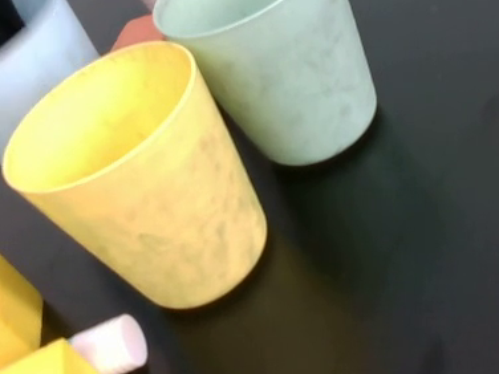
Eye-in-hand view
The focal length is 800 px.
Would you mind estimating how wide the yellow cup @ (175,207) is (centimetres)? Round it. 7 cm
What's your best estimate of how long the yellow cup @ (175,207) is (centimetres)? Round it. 10 cm
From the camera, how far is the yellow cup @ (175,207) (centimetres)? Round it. 28 cm
